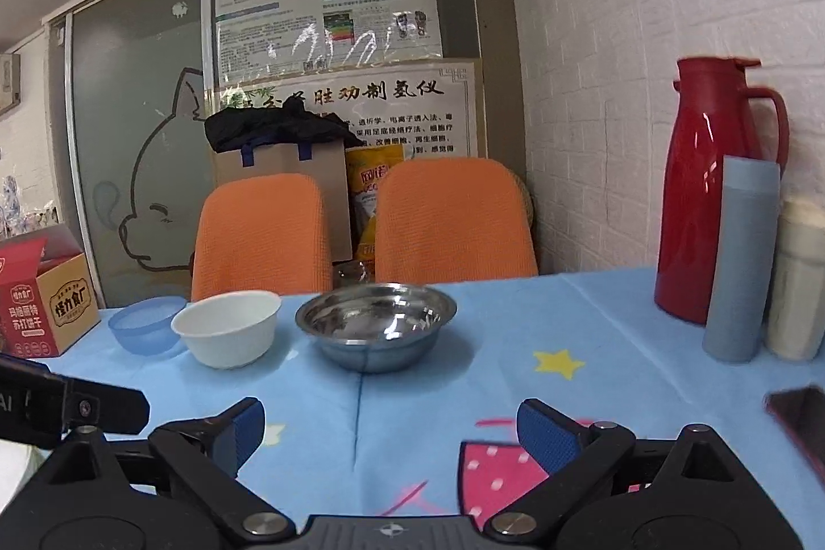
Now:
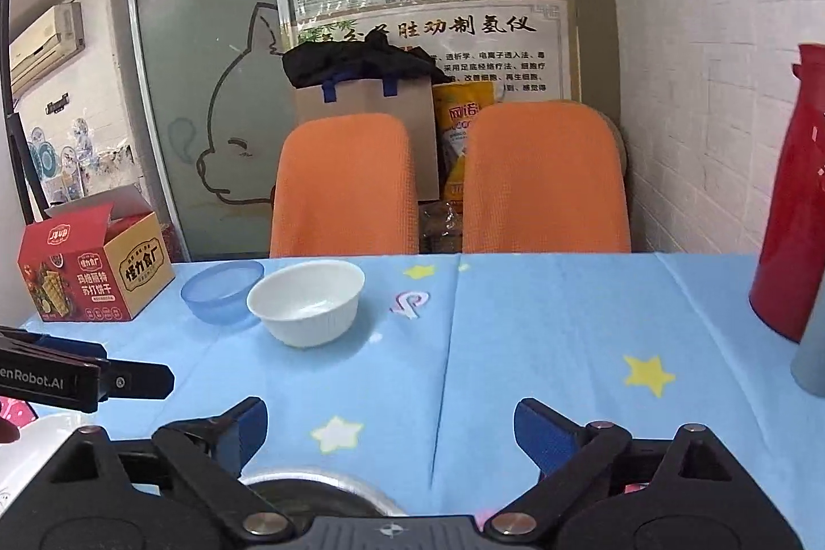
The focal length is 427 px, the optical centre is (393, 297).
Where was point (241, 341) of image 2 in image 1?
[165, 367]
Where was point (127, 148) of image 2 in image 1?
[52, 210]
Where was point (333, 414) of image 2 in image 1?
hidden
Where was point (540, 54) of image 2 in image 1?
[448, 116]
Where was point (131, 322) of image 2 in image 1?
[59, 357]
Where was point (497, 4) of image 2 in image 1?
[408, 69]
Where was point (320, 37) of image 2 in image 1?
[241, 104]
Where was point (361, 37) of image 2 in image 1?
[279, 104]
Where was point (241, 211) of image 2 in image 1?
[161, 278]
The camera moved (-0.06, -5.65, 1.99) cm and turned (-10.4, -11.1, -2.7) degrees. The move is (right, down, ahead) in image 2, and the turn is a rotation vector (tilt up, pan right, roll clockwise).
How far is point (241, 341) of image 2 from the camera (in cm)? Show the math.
Match in image 1: (165, 367)
Lens distortion: too large to triangulate
Depth ~ 40.9 cm
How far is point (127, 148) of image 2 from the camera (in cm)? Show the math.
Match in image 1: (52, 210)
Lens distortion: too large to triangulate
Depth ~ 159.0 cm
